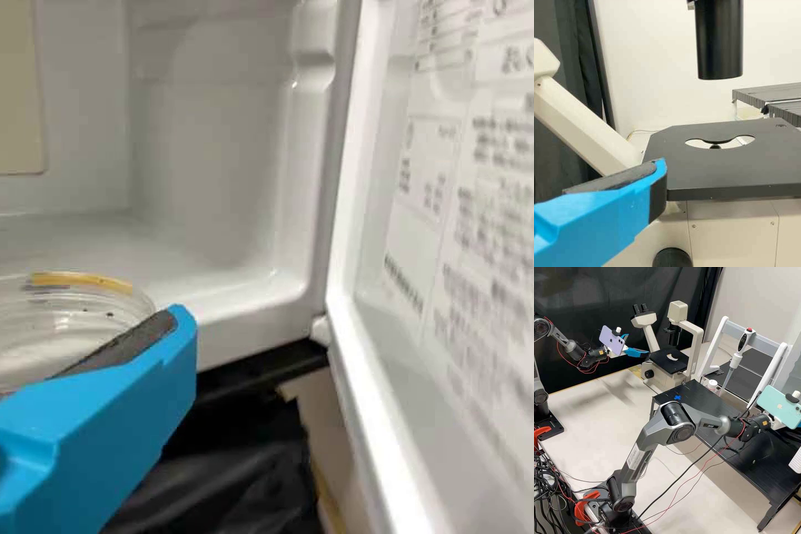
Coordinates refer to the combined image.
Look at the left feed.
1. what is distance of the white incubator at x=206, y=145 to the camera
15.3in from the camera.
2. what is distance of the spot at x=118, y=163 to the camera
18.8in from the camera.
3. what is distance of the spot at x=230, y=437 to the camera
11.7in from the camera.
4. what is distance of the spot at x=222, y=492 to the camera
10.7in from the camera.
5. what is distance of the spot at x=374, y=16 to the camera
10.6in from the camera.
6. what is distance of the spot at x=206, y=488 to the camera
10.6in from the camera.
